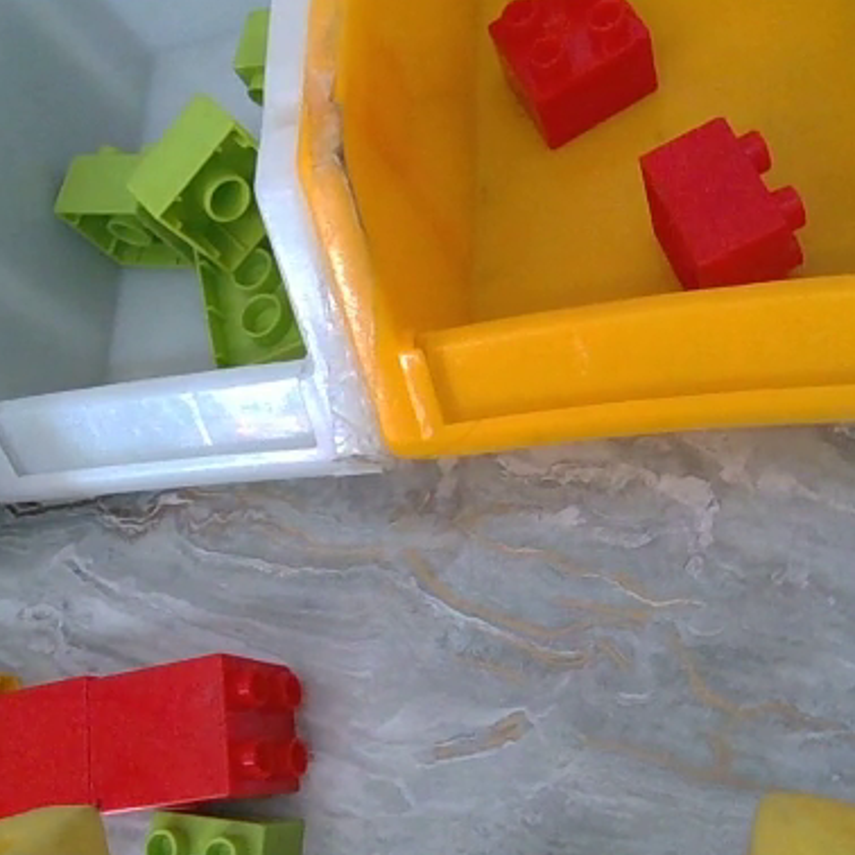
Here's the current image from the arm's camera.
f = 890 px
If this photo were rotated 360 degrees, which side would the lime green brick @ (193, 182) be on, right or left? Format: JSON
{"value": "left"}
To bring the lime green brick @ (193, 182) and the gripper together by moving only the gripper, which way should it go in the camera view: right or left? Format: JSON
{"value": "left"}
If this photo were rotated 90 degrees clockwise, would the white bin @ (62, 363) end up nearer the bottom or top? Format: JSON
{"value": "top"}
